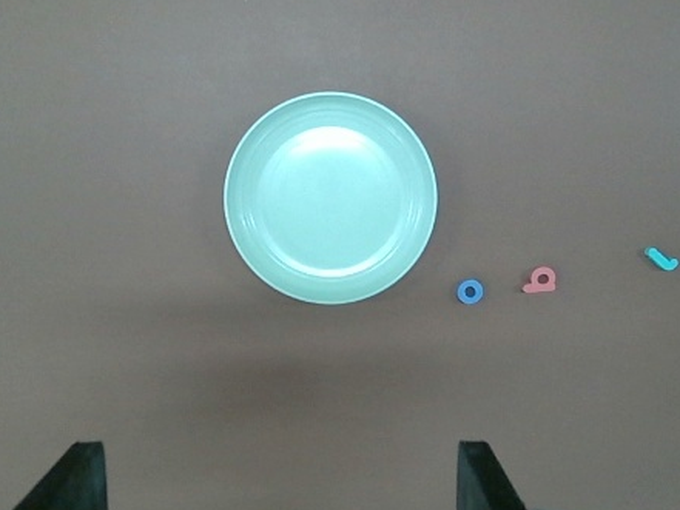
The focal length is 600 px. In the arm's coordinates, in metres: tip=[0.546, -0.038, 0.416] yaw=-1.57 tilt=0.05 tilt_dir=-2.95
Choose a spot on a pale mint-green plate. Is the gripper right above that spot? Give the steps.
Pale mint-green plate: pixel (332, 179)
Where the gripper would land: (306, 234)
Gap right in the picture ≈ 0.025 m
Gap up in the picture ≈ 0.052 m
Picture right, in the arm's axes = (cos(yaw), sin(yaw)) = (cos(-1.57), sin(-1.57)) = (0.001, -1.000)
Picture up, in the arm's axes = (-sin(yaw), cos(yaw)) = (1.000, 0.001)
Move = gap right × picture right + gap up × picture up = 0.025 × (0.001, -1.000) + 0.052 × (1.000, 0.001) = (0.052, -0.025) m
Goal = tip + move = (0.546, -0.038) + (0.052, -0.025) = (0.598, -0.063) m
Length of the move = √(0.052² + (-0.025)²) = 0.058 m
Lined up (within 0.02 m)? 0.058 ≥ 0.02, so no
